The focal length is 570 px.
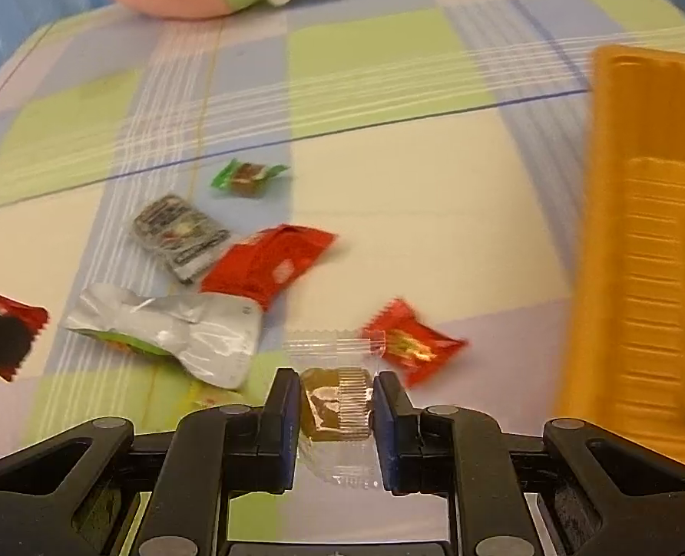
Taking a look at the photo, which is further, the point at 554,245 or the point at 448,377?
the point at 554,245

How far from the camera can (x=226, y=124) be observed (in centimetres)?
42.7

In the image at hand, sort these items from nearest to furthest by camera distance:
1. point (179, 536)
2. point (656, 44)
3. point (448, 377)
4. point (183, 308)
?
point (179, 536) → point (448, 377) → point (183, 308) → point (656, 44)

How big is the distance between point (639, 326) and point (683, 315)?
0.026 meters

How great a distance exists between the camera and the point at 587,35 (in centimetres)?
42.7

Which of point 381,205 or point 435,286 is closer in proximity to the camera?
point 435,286

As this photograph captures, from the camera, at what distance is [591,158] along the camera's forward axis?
24.3 centimetres

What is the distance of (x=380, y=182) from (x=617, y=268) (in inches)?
6.49

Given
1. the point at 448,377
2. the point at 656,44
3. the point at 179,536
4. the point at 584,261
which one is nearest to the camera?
the point at 179,536

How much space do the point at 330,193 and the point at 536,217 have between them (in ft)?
0.416

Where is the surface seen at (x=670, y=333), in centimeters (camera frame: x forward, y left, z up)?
(24.7, -15.8, -2.8)

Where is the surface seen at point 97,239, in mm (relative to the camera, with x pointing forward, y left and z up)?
(372, 168, 25)

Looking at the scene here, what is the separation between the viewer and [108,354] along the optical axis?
0.305 metres

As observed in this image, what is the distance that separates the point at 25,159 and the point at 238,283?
31.0 cm

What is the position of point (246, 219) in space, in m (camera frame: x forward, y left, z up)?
(0.356, 0.060, 0.036)

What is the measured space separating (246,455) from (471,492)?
0.038 metres

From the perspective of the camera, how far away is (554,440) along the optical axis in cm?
8.5

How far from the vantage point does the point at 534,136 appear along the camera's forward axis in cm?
35.9

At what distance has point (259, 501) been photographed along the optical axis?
9.33 inches

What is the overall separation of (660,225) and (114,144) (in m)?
0.407

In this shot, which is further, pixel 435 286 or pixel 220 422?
pixel 435 286

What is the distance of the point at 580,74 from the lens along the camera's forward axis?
1.291 feet

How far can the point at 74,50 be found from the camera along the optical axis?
61.5cm
